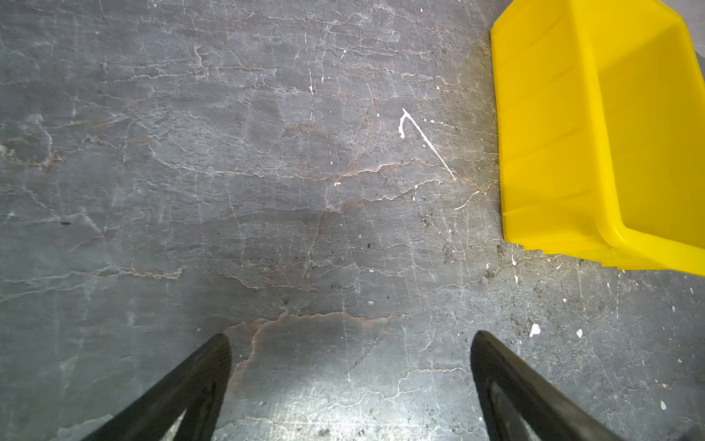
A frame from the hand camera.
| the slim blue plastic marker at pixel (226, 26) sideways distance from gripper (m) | slim blue plastic marker not visible |
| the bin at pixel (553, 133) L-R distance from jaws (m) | 0.148 right |
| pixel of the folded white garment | not found |
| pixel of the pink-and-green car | not in frame |
